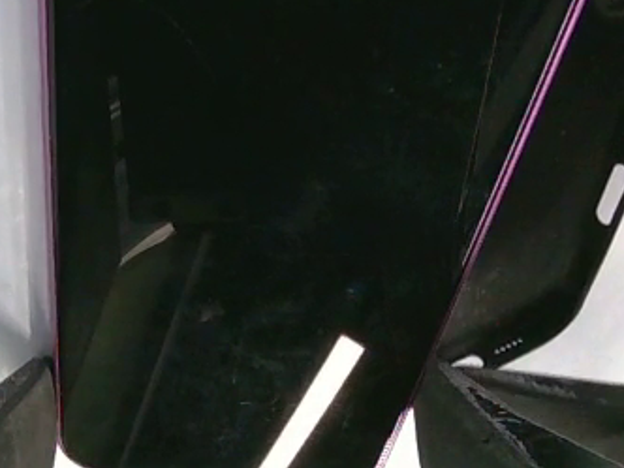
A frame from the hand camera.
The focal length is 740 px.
The surface at (55, 187) and the surface at (79, 431): how much farther off is the second one?
Answer:
29 mm
What's the z-distance of the surface at (27, 252) from the camera?
Answer:
122 mm
What is the Euclidean distance between the surface at (55, 187) and the surface at (27, 252)?
Answer:
16 mm
nearer the camera? the surface at (572, 239) or the surface at (303, 123)
Answer:
the surface at (303, 123)
